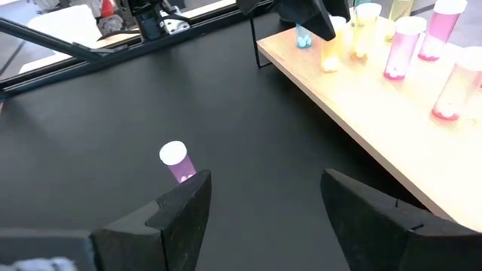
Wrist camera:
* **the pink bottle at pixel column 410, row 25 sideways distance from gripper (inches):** right by 6.3
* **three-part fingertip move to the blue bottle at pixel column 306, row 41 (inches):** right by 3.3, then up by 2.4, then forward by 11.3
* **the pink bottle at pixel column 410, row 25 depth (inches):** 9.6
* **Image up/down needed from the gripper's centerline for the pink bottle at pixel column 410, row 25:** up
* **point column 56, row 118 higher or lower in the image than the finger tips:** higher
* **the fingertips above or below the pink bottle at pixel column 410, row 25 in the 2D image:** below
